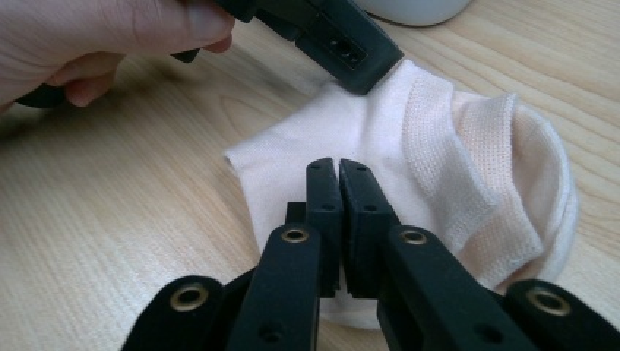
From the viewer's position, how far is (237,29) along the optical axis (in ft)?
0.57

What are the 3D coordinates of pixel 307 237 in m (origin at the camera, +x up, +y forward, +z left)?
(-0.013, 0.066, 0.000)

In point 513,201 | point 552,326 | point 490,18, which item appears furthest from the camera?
point 490,18

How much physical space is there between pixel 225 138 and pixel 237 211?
36 millimetres

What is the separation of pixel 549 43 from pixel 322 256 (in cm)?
16.8

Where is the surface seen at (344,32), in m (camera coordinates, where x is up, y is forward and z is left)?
(0.051, 0.113, -0.012)

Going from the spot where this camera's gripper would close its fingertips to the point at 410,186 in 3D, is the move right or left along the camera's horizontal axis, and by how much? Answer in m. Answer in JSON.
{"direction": "right", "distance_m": 0.021}

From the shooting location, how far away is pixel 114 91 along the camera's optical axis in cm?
15.5

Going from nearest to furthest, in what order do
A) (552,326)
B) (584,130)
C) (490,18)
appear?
(552,326), (584,130), (490,18)

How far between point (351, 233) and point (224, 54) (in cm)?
13.0

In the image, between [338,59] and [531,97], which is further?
[531,97]

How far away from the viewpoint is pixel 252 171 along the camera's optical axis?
109 mm

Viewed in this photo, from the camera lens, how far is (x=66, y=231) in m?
0.12

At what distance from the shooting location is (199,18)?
9.9 centimetres

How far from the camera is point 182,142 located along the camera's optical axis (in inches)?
5.43

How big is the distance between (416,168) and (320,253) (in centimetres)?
4.7

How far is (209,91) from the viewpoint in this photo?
15.2cm

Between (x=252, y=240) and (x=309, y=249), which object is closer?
(x=309, y=249)

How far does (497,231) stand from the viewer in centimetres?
8.4

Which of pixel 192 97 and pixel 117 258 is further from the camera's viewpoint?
pixel 192 97

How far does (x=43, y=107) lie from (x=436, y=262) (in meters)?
0.16

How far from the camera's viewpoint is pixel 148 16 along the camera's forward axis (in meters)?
0.10

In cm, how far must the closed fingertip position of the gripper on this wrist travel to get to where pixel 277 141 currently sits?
2.8

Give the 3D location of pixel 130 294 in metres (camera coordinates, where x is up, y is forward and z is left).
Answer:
(-0.041, 0.107, 0.061)

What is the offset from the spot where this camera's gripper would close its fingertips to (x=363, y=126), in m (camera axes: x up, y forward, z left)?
(0.024, 0.001, -0.010)

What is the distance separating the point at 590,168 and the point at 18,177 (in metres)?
0.23

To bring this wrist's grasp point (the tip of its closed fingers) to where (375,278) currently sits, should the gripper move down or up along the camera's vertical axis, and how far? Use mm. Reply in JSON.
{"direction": "down", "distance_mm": 17}
